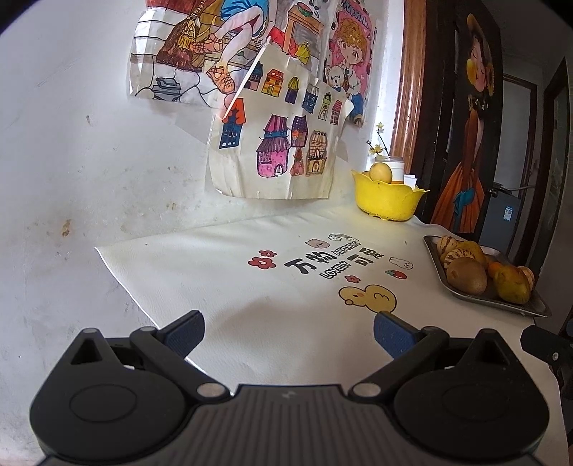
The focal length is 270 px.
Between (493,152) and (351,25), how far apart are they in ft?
3.96

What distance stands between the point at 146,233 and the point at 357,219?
44.8cm

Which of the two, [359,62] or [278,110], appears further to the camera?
[359,62]

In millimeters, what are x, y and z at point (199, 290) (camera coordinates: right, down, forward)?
(-79, 37, 225)

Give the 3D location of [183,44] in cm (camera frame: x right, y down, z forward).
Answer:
(-13.1, -25.3, 23.7)

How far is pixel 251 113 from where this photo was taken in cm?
36.7

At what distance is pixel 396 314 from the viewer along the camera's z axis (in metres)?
0.24

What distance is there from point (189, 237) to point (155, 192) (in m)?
0.07

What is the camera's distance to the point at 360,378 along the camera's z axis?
15.7 centimetres

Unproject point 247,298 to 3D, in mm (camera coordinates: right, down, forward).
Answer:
(-36, 44, 227)

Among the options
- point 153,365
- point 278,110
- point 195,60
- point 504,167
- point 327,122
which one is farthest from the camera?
point 504,167

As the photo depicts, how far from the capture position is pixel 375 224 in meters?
0.58

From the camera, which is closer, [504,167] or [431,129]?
[431,129]

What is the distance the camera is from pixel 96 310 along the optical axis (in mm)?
265

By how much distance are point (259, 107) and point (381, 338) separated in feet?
1.23

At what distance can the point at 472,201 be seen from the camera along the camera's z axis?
1147 millimetres

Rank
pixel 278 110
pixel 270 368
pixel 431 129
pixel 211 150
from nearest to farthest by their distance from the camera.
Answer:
pixel 270 368 → pixel 211 150 → pixel 278 110 → pixel 431 129

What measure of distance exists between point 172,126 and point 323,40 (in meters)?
0.38

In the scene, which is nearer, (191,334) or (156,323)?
(191,334)

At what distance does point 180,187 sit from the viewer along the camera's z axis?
327 mm

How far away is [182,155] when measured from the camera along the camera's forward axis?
1.020 ft

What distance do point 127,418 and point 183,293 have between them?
0.600 feet

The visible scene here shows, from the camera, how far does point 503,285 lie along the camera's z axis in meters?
0.27
